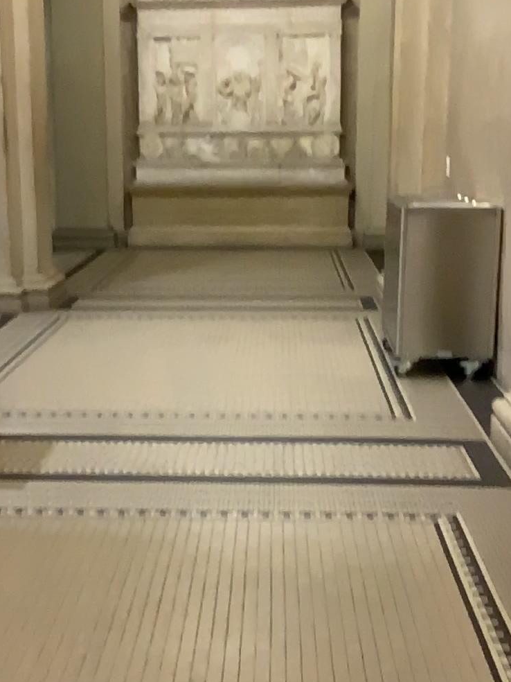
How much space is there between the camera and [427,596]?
3566mm

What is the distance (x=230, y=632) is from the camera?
329 cm

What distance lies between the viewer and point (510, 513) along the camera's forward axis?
172 inches

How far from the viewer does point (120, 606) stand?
11.3 feet

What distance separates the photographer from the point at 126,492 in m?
4.60
